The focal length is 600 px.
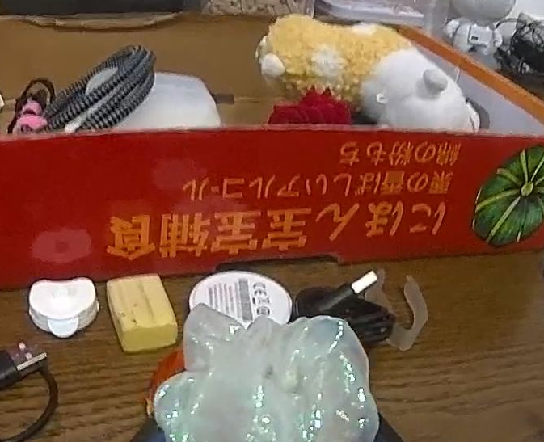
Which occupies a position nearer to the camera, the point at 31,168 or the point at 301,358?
the point at 301,358

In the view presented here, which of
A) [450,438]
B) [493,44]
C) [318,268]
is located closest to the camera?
[450,438]

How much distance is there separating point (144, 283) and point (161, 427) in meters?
0.115

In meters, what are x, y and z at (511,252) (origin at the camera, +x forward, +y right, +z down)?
(0.308, 0.129, 0.015)

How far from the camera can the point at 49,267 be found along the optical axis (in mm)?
235

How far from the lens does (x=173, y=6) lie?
54.7cm

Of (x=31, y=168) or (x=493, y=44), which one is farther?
(x=493, y=44)

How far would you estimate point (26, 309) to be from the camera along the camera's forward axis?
22.8cm

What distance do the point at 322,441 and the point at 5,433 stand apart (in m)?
0.114

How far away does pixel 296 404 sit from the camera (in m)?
0.124

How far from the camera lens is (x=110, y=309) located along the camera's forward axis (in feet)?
0.752

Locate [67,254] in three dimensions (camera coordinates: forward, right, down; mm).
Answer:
(234, -83, 12)

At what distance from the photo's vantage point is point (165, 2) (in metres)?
0.545

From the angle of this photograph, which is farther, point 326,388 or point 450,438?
point 450,438

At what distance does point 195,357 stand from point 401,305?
143 millimetres

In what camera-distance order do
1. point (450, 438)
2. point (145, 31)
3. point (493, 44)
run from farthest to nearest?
point (493, 44) > point (145, 31) > point (450, 438)

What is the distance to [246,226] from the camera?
25.2 cm

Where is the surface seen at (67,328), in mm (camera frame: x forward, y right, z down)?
(214, -77, 39)

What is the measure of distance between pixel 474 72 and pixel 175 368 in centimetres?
28.8

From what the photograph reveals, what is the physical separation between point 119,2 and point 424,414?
1.562 ft

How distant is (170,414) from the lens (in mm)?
124

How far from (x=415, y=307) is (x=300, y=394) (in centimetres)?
13.9

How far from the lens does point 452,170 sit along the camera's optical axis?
10.41 inches
